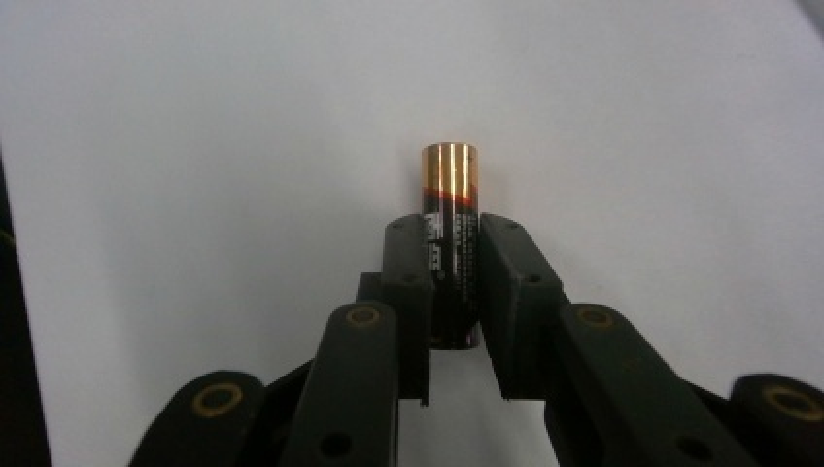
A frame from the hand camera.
What's the real length of the battery, longest dimension? In m, please. Leave out the unit. Answer: 0.043
Can I get the width of the battery? In m, please. Leave out the unit. Answer: 0.011
Range to the battery? In m, please. Leave out the unit. Answer: 0.089
